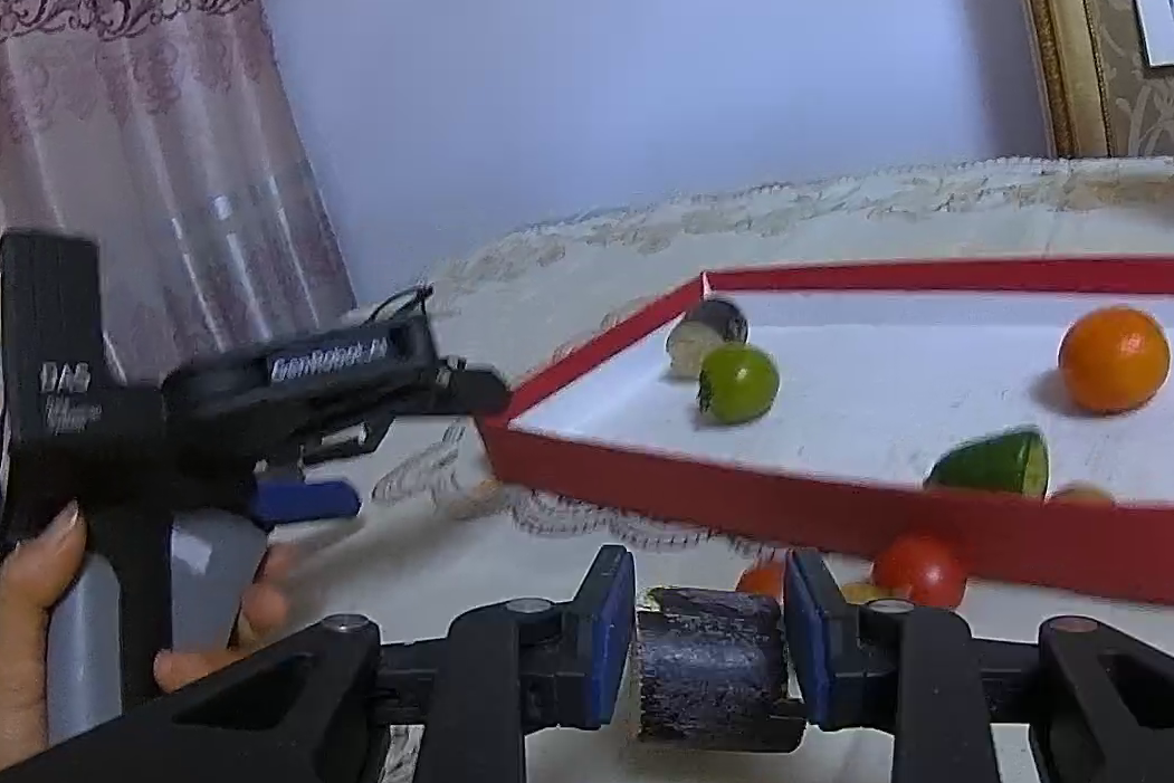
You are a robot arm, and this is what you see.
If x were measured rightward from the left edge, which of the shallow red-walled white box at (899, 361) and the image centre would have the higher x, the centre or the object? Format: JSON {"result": "the object"}
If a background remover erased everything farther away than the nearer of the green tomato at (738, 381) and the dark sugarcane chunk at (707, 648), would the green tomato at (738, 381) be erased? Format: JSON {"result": "yes"}
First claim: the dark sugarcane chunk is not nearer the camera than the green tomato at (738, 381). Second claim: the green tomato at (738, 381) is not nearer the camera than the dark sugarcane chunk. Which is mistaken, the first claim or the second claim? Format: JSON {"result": "the first claim"}
